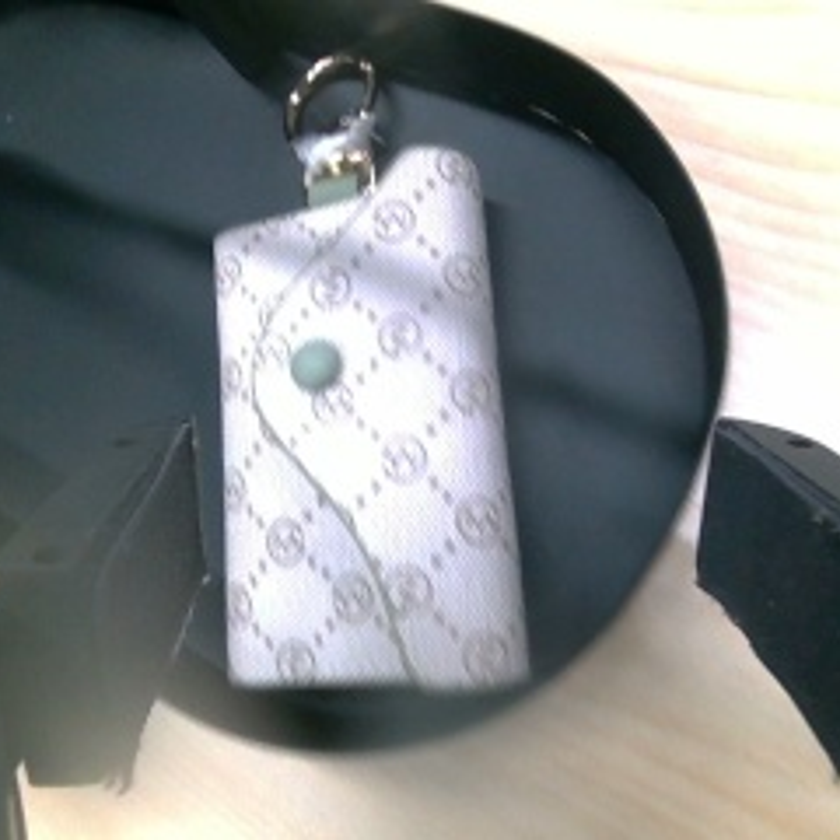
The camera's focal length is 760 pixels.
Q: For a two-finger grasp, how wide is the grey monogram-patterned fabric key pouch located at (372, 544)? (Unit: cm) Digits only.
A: 5.8
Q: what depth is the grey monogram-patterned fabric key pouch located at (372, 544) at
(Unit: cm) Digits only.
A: 14.6
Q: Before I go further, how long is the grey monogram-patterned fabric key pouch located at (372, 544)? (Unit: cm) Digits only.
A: 9.7
